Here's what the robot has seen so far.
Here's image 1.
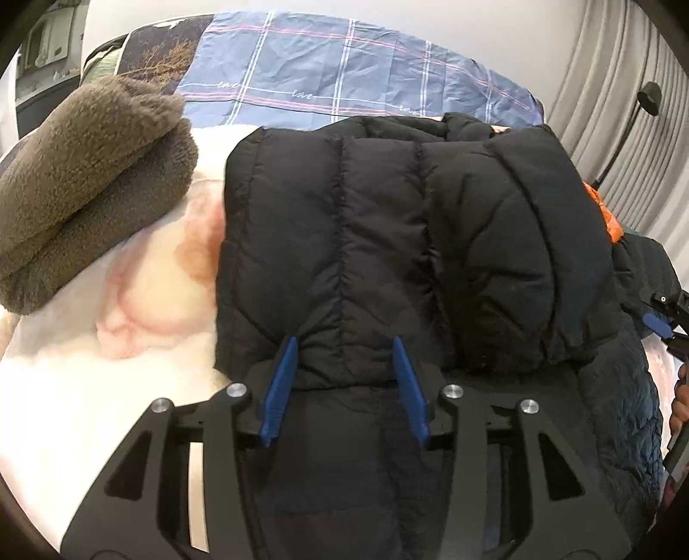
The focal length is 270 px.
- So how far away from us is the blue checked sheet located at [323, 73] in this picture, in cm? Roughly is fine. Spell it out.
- Seventy-one centimetres.
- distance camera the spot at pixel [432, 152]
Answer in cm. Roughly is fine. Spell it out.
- Fourteen centimetres.
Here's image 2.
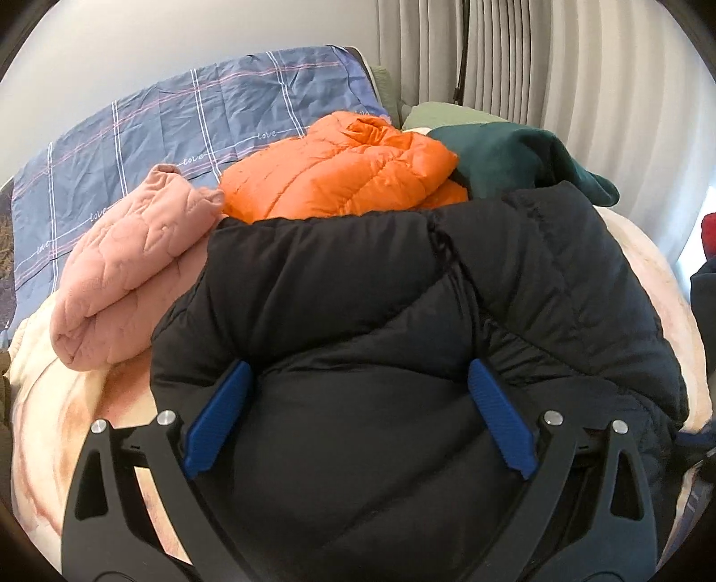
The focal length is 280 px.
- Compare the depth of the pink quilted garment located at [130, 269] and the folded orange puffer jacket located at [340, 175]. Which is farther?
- The folded orange puffer jacket.
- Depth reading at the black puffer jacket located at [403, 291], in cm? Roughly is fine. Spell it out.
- Twelve centimetres.
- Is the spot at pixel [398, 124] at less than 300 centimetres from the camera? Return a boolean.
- True
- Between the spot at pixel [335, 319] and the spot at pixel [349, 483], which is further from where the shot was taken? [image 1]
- The spot at pixel [335, 319].
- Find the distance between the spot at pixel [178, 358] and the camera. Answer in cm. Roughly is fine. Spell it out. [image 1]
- Twelve centimetres.
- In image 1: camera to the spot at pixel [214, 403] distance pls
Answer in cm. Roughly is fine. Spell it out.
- Seven centimetres.
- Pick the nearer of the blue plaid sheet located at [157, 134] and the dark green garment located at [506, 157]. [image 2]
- The dark green garment.
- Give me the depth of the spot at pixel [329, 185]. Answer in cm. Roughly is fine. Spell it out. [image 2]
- Twenty-three centimetres.
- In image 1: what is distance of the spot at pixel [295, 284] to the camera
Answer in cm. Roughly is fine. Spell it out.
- Thirteen centimetres.
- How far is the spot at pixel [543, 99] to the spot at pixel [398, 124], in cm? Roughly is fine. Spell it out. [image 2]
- Sixty-eight centimetres.
